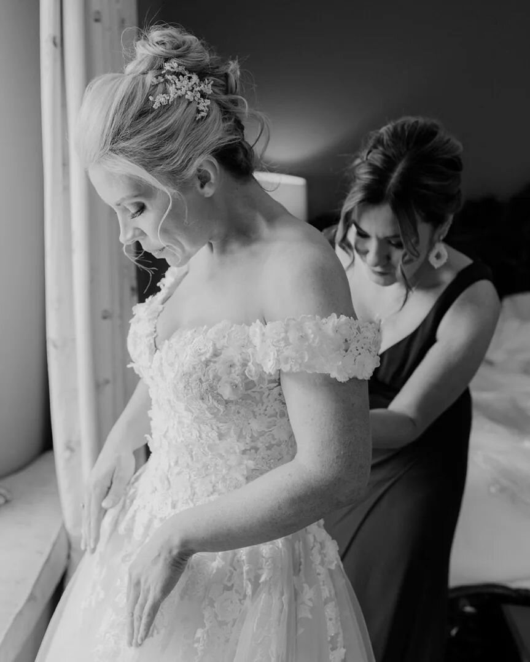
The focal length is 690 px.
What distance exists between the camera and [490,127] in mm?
3500

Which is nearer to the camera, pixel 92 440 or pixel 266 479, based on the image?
pixel 266 479

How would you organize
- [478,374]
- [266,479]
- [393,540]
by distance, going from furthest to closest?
[478,374], [393,540], [266,479]

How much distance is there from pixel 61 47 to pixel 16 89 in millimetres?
254

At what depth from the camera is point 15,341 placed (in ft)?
6.25

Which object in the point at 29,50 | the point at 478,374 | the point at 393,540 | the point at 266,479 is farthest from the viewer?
the point at 478,374

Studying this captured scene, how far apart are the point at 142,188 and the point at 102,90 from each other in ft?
0.43

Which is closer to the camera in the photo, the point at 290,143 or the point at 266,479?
the point at 266,479

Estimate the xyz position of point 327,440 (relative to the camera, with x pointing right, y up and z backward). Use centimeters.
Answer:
(7, -12, -78)

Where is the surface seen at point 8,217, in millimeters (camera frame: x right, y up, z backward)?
(-679, 300, -1827)

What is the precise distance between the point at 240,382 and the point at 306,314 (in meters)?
0.13

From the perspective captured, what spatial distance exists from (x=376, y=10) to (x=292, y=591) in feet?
9.94

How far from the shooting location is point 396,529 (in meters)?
1.53

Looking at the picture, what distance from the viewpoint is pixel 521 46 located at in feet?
11.1

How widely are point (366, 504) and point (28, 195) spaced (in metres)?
1.21

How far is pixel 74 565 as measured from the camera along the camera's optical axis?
5.97 feet

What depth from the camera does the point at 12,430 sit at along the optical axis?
1.96 meters

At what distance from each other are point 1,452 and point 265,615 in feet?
4.21

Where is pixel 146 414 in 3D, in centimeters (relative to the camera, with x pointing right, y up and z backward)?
(-20, -14, -116)

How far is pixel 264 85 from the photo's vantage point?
3.32 meters

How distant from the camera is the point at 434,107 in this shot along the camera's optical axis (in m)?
3.47

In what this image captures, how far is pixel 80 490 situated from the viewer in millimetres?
1809

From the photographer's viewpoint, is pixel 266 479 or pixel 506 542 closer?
pixel 266 479
